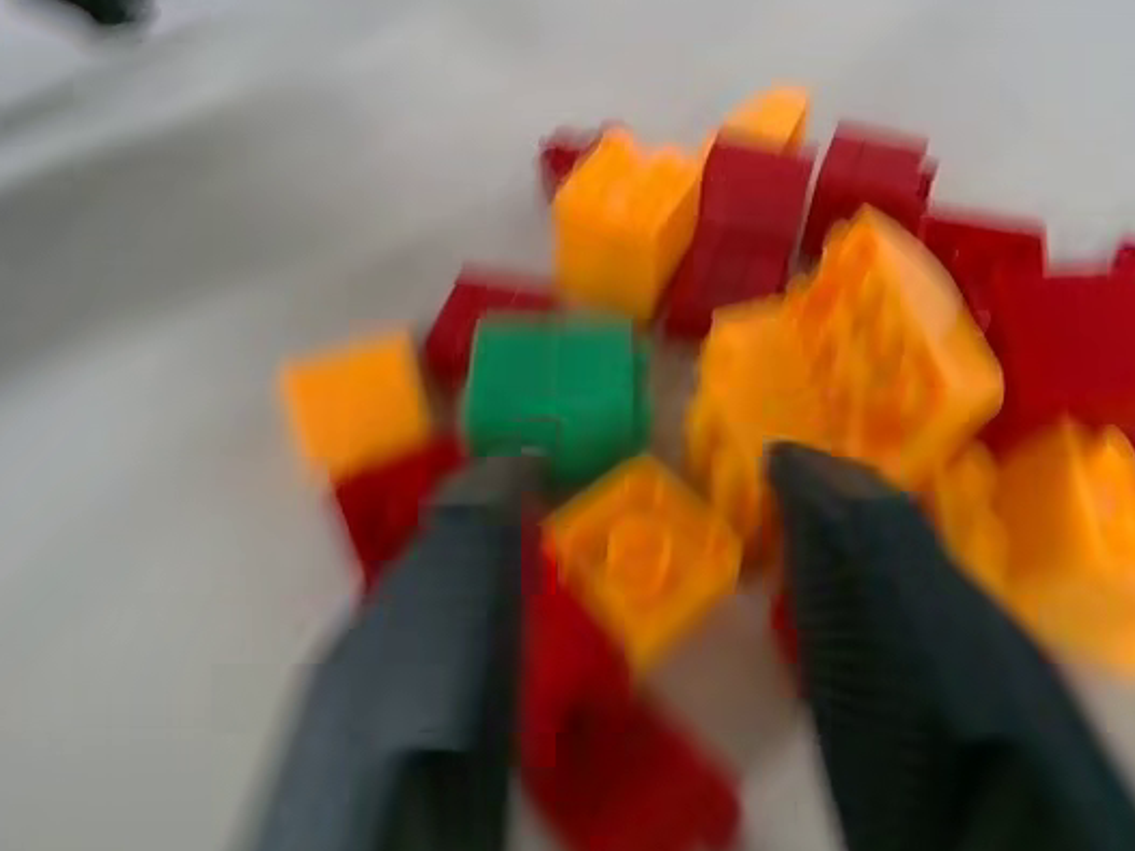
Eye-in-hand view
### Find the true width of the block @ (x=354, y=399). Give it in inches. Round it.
1

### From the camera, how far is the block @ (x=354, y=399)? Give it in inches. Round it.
7

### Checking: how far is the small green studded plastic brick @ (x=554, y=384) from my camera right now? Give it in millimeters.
172

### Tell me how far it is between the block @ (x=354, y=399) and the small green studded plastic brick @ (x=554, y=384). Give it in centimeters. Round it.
4

